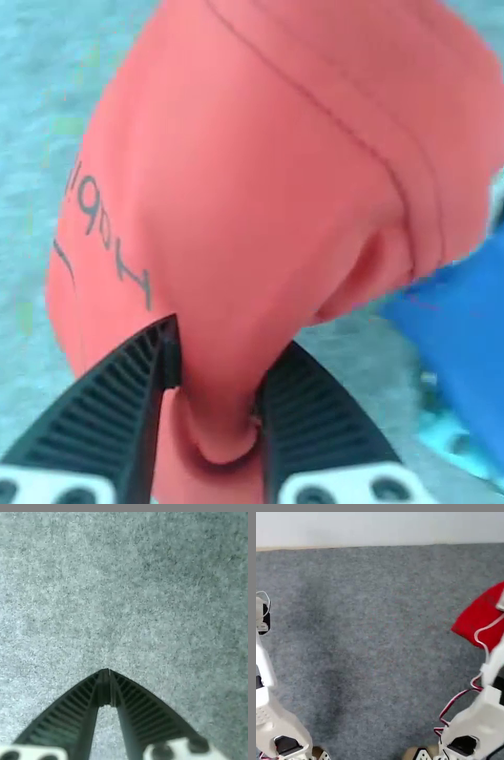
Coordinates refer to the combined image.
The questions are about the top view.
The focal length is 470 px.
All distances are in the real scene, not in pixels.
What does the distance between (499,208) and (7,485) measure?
23.3 cm

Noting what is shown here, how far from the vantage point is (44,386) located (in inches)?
10.55

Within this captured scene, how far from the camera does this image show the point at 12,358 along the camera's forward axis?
0.876 ft

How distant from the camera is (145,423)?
9.2 centimetres

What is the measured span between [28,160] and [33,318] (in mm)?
88

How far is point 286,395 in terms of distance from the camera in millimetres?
100

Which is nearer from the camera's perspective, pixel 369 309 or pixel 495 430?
pixel 495 430

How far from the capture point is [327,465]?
8.2cm

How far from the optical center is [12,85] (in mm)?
257

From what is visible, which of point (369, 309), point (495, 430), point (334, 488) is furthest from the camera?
point (369, 309)

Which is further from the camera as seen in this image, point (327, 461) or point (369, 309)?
point (369, 309)

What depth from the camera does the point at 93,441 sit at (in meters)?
0.085

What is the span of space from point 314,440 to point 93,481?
39mm

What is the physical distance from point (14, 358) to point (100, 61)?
17.2cm

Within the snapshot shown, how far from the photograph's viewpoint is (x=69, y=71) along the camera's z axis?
0.840 ft

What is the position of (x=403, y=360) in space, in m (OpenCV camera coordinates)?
(0.084, 0.060, 0.263)

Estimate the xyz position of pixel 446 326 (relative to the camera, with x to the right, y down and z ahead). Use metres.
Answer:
(0.088, 0.034, 0.216)
